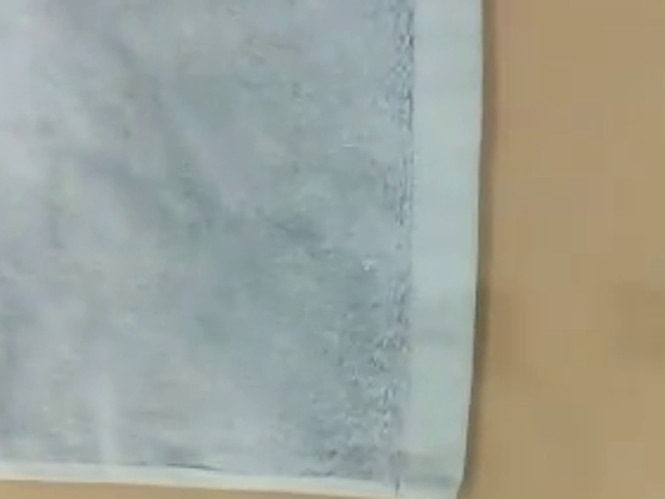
Question: From where this photo was taken, how far away is the point at (268, 441)? A rough figure will do. Tell me briefly.
Answer: From the viewpoint of this photo, the point at (268, 441) is 26cm away.

Question: What is the true 3D distance from the point at (178, 381) to the point at (545, 282)? A rough figure will do. Tell me briefly.
Answer: A straight line from the point at (178, 381) to the point at (545, 282) would be 12cm long.

Question: Would the point at (545, 282) be more than 30cm from the camera in this shot? (Y/N)
Answer: N.

Question: From this vantage point, how far off is the towel at (62, 76)? A rough figure will do. Tell me briefly.
Answer: In this image, the depth of the towel at (62, 76) is roughly 25cm.

Question: Distance, the towel at (62, 76) to the point at (93, 301)? A rough figure will do. Tell me briefly.
Answer: As the crow flies, the towel at (62, 76) to the point at (93, 301) is 7cm.

Question: What is the direct line distance between the point at (20, 46) and the point at (618, 282)? A rough figure will do. Tell me briefly.
Answer: Between the point at (20, 46) and the point at (618, 282), the distance is 19cm.

Question: Tell me how far into the scene the point at (93, 301) sits, measured from the camera. A rough figure will do. Tell me briefly.
Answer: From the lens, the point at (93, 301) is about 26cm away.

